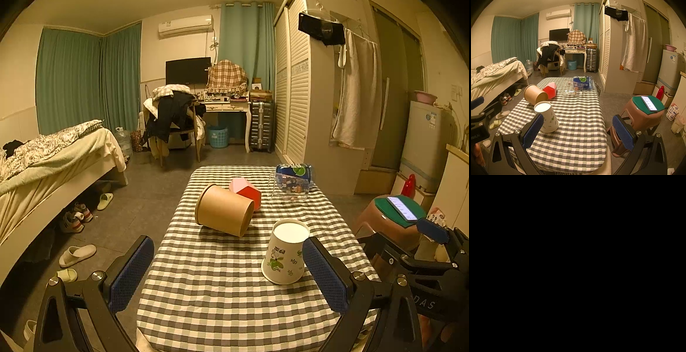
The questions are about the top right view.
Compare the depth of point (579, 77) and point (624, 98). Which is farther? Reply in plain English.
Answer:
Point (624, 98) is further.
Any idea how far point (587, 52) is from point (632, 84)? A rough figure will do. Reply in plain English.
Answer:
Close to 5 feet.
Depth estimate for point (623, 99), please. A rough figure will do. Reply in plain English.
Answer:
It's 4 feet away.
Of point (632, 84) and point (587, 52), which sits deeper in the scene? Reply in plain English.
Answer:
My answer is point (587, 52).
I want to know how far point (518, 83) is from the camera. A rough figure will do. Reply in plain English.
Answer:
Maybe 5 feet.
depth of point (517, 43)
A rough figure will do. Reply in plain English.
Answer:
8 feet or so.
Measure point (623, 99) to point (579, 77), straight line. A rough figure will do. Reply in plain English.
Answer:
My estimate is 4 feet.
